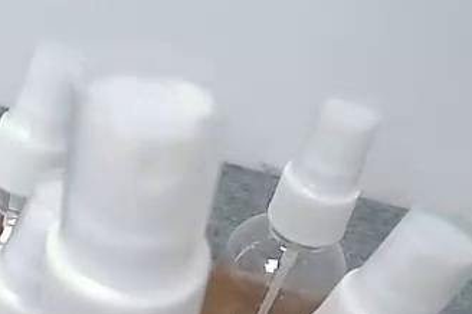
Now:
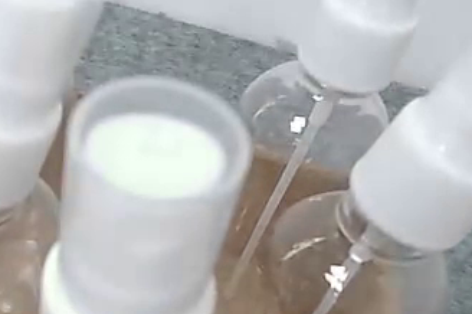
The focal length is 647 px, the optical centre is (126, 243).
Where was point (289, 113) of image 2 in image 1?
[264, 256]
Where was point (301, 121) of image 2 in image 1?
[274, 263]
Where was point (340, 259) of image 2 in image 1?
out of view
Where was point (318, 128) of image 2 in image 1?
[287, 273]
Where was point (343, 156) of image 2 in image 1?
[309, 293]
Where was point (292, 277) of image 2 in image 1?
out of view
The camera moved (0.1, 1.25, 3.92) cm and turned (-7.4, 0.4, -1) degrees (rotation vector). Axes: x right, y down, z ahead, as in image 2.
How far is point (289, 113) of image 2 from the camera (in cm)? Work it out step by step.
Match in image 1: (264, 256)
Lens distortion: small
Without the rotation = (264, 256) rotated by (7.4, -0.4, 1) degrees = (261, 175)
Parallax in y = 175 - 113 = 62 px
Pixels from centre = 175 - 243 = -68 px
Depth = (focal length * move down - pixels from centre * move ahead) / parallax = (647 * 1.25 - (-68) * 3.92) / 62 = (808.75 - (-266.56)) / 62 = 1075.31 / 62 = 17.3 cm
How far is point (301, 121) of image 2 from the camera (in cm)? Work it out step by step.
Match in image 1: (274, 263)
Lens distortion: small
Without the rotation = (274, 263) rotated by (7.4, -0.4, 1) degrees = (270, 182)
Parallax in y = 182 - 121 = 61 px
Pixels from centre = 182 - 243 = -61 px
Depth = (focal length * move down - pixels from centre * move ahead) / parallax = (647 * 1.25 - (-61) * 3.92) / 61 = (808.75 - (-239.12)) / 61 = 1047.87 / 61 = 17.2 cm
